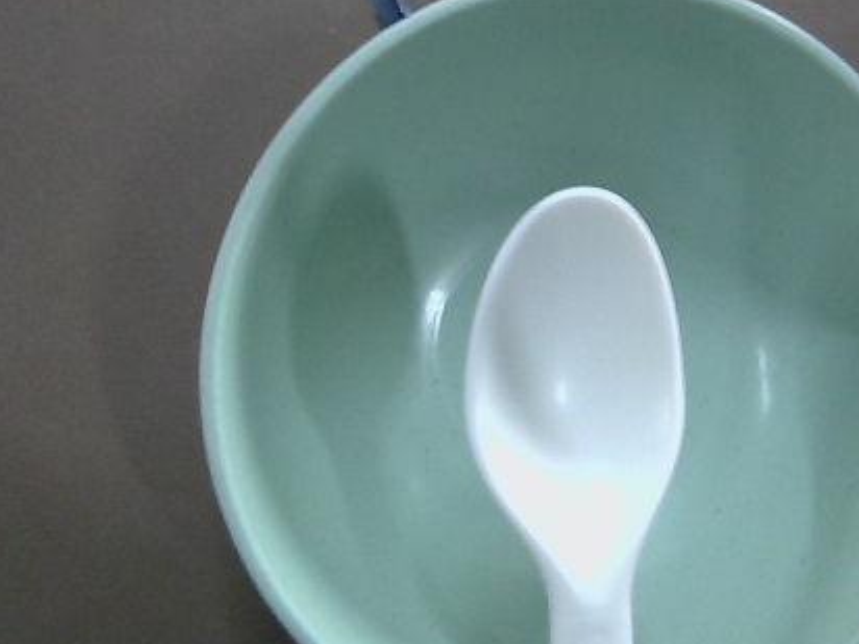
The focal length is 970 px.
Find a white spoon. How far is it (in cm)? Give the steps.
Location: (578, 397)
Edges: (491, 489), (666, 489)
Size in the image = 666 − 491 = 175 px
True size ≈ 3.1 cm
Distance = focal length × true size / size in the image = 970 × 3.1 / 175 = 17.2 cm
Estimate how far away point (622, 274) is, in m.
0.183
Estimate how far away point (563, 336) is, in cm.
17.9
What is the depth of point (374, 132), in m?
0.180
